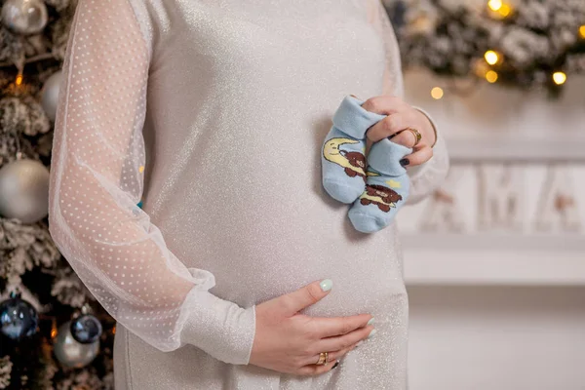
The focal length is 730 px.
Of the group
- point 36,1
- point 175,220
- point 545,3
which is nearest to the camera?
point 175,220

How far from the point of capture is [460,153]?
2.48m

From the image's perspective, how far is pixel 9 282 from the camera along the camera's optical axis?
1.42m

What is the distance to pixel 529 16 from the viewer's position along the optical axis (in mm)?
2295

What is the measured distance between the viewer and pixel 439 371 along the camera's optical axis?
2604mm

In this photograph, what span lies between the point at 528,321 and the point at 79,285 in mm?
1674

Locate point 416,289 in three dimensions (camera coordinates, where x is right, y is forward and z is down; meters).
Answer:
(0.44, 2.56, 0.33)

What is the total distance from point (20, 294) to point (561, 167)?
5.94ft

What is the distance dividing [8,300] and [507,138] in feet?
5.67

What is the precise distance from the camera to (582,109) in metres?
2.51

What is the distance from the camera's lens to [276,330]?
3.10 ft

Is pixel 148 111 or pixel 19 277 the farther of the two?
pixel 19 277

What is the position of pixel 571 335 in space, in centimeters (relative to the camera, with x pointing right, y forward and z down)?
(98, 256, 49)

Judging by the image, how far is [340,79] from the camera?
105 cm

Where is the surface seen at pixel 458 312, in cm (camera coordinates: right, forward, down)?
(58, 257, 41)

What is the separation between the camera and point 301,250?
992 millimetres

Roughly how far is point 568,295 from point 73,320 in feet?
5.85

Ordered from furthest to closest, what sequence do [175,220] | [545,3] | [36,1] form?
1. [545,3]
2. [36,1]
3. [175,220]

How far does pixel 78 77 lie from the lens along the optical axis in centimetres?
93

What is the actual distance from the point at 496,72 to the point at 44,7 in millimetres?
1484

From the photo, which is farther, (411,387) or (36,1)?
(411,387)

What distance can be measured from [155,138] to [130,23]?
171mm

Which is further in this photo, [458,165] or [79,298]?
[458,165]
